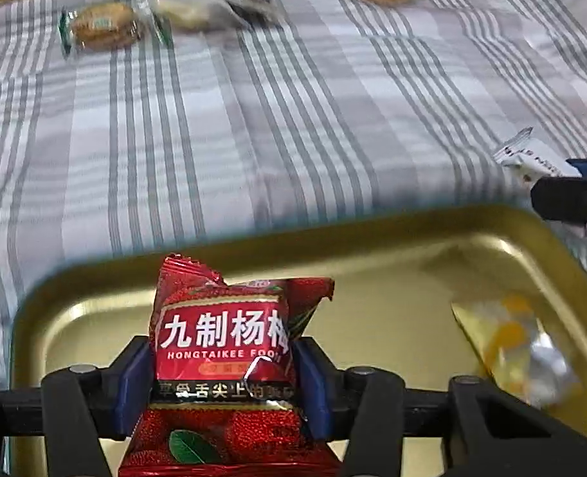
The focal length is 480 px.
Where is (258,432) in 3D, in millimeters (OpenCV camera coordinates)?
(-8, 51, 119)

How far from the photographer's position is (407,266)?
10.59 inches

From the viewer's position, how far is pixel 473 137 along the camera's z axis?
293 millimetres

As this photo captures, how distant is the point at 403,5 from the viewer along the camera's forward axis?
1.281ft

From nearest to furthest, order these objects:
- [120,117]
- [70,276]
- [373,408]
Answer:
[373,408], [70,276], [120,117]

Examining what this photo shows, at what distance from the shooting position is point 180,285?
0.489 feet

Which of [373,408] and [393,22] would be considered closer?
[373,408]

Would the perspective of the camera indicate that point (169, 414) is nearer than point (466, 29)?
Yes

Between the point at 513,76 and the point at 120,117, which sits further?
the point at 513,76

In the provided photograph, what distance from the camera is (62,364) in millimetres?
207

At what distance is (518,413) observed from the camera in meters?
0.082

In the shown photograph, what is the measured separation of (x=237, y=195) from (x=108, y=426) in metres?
0.166

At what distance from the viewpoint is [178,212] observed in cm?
23.6

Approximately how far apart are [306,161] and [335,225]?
4.0cm

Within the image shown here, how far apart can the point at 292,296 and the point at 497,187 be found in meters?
0.187

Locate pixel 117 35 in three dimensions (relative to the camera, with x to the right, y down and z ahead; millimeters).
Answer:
(-128, -153, 317)

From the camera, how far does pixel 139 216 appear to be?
0.762ft

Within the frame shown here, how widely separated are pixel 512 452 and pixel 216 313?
0.091 meters

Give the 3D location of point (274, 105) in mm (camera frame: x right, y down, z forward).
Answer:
(-11, -84, 295)

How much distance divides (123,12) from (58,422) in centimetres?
33.8

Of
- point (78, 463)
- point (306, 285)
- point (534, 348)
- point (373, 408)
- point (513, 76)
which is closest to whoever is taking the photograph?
point (78, 463)

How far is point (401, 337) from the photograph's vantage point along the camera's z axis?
0.242m

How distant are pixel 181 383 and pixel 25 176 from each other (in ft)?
0.620
